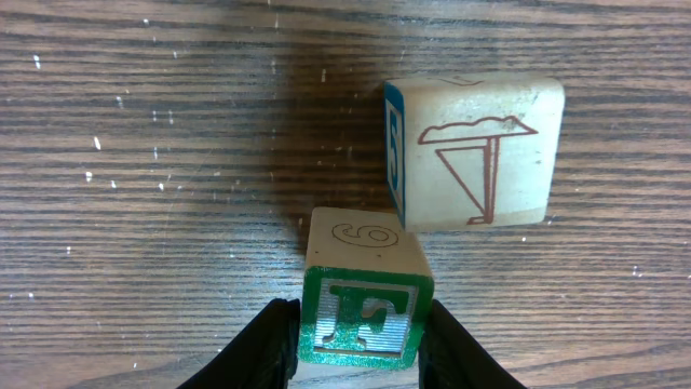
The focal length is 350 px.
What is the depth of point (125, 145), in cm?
9.6
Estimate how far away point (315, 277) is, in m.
0.080
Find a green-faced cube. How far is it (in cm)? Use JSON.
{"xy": [368, 291], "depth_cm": 8.1}
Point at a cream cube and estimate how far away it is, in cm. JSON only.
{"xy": [473, 123], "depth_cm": 6.6}
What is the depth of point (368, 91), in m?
0.093
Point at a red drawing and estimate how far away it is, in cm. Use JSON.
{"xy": [437, 134], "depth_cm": 6.7}
